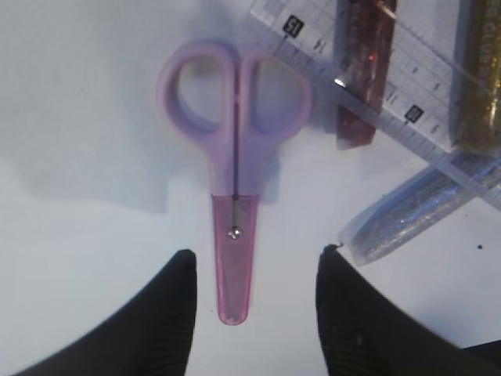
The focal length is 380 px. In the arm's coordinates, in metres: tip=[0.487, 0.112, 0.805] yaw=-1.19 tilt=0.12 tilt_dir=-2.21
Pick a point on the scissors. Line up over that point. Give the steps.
Scissors: at (235, 172)
Going straight down, the gripper lands at: (251, 214)
Error right in the image ≈ -0.006 m
Error up in the image ≈ 0.018 m
Image right, in the arm's axes = (cos(yaw), sin(yaw)) = (cos(-1.19), sin(-1.19)) = (0.372, -0.928)
Image up, in the arm's axes = (-sin(yaw), cos(yaw)) = (0.928, 0.372)
Move = error right × image right + error up × image up = -0.006 × (0.372, -0.928) + 0.018 × (0.928, 0.372) = (0.014, 0.012) m
New position = tip + move = (0.487, 0.112) + (0.014, 0.012) = (0.501, 0.124) m
Length of the move = √(0.014² + 0.012²) = 0.018 m
Lined up before moving (within 0.02 m)? 0.018 < 0.02, so yes
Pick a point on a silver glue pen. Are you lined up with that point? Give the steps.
Silver glue pen: at (423, 215)
Going straight down, the gripper lands at: (251, 214)
Error right in the image ≈ 0.067 m
Error up in the image ≈ 0.000 m
Image right, in the arm's axes = (cos(yaw), sin(yaw)) = (cos(-1.19), sin(-1.19)) = (0.372, -0.928)
Image up, in the arm's axes = (-sin(yaw), cos(yaw)) = (0.928, 0.372)
Move = error right × image right + error up × image up = 0.067 × (0.372, -0.928) + 0.000 × (0.928, 0.372) = (0.025, -0.062) m
New position = tip + move = (0.487, 0.112) + (0.025, -0.062) = (0.512, 0.050) m
Length of the move = √(0.025² + (-0.062)²) = 0.067 m
Lined up (within 0.02 m)? 0.067 ≥ 0.02, so no
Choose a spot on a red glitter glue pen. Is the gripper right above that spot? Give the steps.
Red glitter glue pen: at (364, 70)
Going straight down, the gripper lands at: (251, 214)
Error right in the image ≈ 0.036 m
Error up in the image ≈ 0.057 m
Image right, in the arm's axes = (cos(yaw), sin(yaw)) = (cos(-1.19), sin(-1.19)) = (0.372, -0.928)
Image up, in the arm's axes = (-sin(yaw), cos(yaw)) = (0.928, 0.372)
Move = error right × image right + error up × image up = 0.036 × (0.372, -0.928) + 0.057 × (0.928, 0.372) = (0.066, -0.012) m
New position = tip + move = (0.487, 0.112) + (0.066, -0.012) = (0.553, 0.100) m
Length of the move = √(0.066² + (-0.012)²) = 0.067 m
Lined up (within 0.02 m)? 0.067 ≥ 0.02, so no
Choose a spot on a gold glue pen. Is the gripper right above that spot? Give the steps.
Gold glue pen: at (481, 70)
Going straight down, the gripper lands at: (251, 214)
Error right in the image ≈ 0.077 m
Error up in the image ≈ 0.055 m
Image right, in the arm's axes = (cos(yaw), sin(yaw)) = (cos(-1.19), sin(-1.19)) = (0.372, -0.928)
Image up, in the arm's axes = (-sin(yaw), cos(yaw)) = (0.928, 0.372)
Move = error right × image right + error up × image up = 0.077 × (0.372, -0.928) + 0.055 × (0.928, 0.372) = (0.080, -0.051) m
New position = tip + move = (0.487, 0.112) + (0.080, -0.051) = (0.567, 0.061) m
Length of the move = √(0.080² + (-0.051)²) = 0.095 m
Lined up (within 0.02 m)? 0.095 ≥ 0.02, so no
